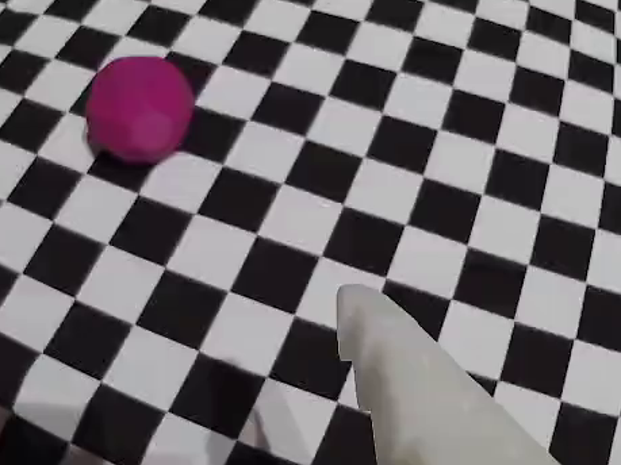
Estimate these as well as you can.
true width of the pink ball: 3.3 centimeters
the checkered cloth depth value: 24.6 centimeters
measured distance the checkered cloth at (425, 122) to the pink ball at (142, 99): 9.4 centimeters
